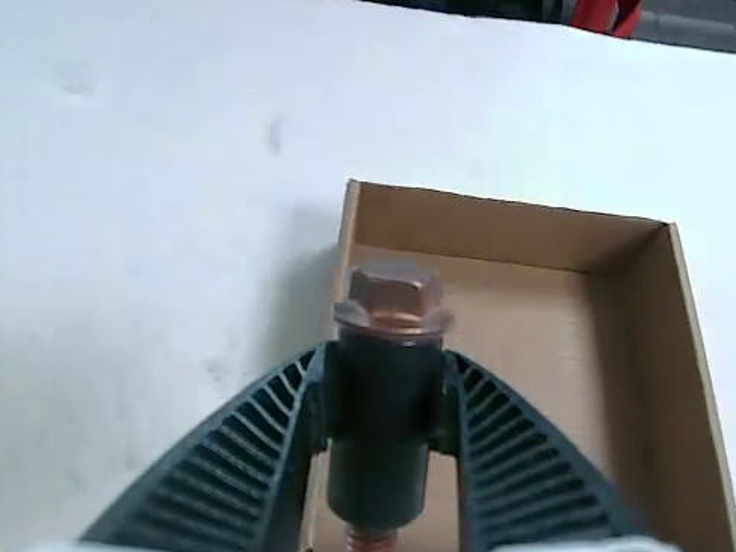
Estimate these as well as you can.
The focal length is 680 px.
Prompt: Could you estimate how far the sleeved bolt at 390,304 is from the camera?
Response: 4.7 in

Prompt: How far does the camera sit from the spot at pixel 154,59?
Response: 15.6 in

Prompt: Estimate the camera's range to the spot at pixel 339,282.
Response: 10.5 in

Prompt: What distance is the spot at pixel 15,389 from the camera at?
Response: 11.3 in

